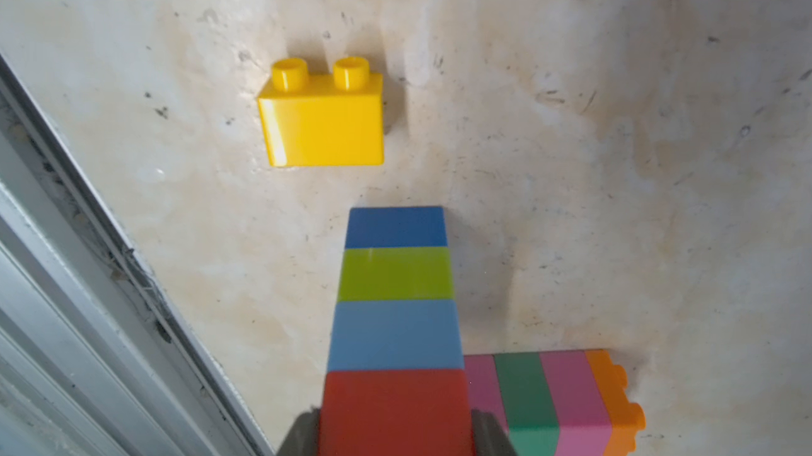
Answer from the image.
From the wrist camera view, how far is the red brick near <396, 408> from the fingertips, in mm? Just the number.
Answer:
10
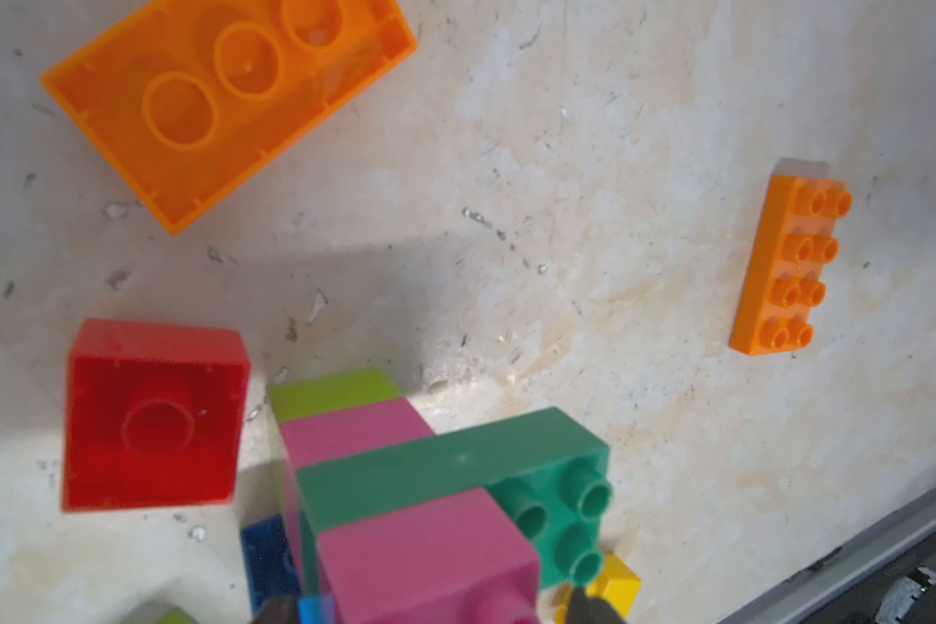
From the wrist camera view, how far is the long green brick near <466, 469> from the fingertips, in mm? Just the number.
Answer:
25
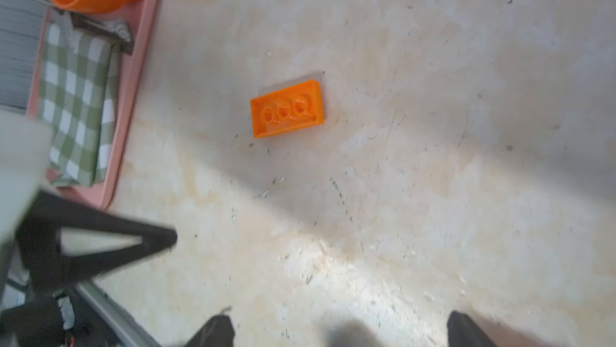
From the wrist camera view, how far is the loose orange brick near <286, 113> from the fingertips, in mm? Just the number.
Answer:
174
